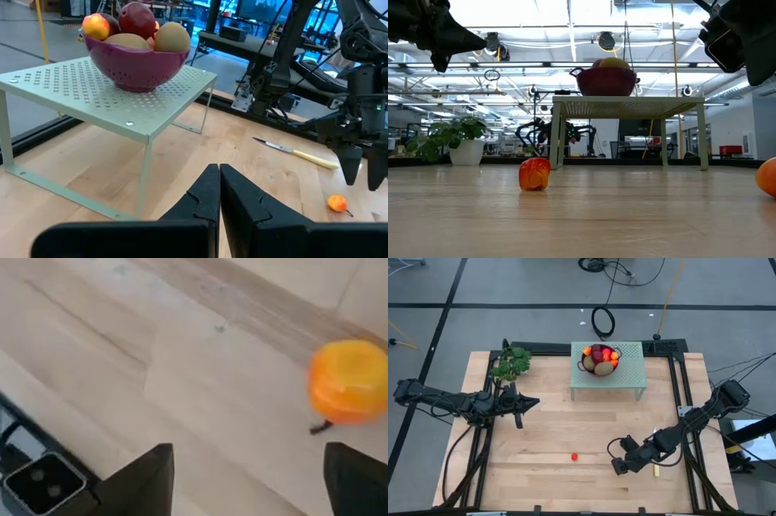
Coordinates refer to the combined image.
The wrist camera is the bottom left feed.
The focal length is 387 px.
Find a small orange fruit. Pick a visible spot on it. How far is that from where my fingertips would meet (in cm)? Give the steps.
Where the fingertips would meet: at (248, 460), depth ≈ 10.9 cm
Small orange fruit: at (352, 381), depth ≈ 12.9 cm
Forward = object depth − fingertip depth = 12.9 − 10.9 = 2.0 cm
Right of the fingertips ≈ 3.7 cm
Down from the fingertips ≈ -2.3 cm
Straight-line distance = √(forward² + right² + down²) = √(2.0² + 3.7² + (-2.3)²) = 4.8 cm
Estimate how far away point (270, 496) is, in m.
0.200
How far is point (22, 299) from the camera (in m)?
0.263
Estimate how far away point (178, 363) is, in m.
0.203
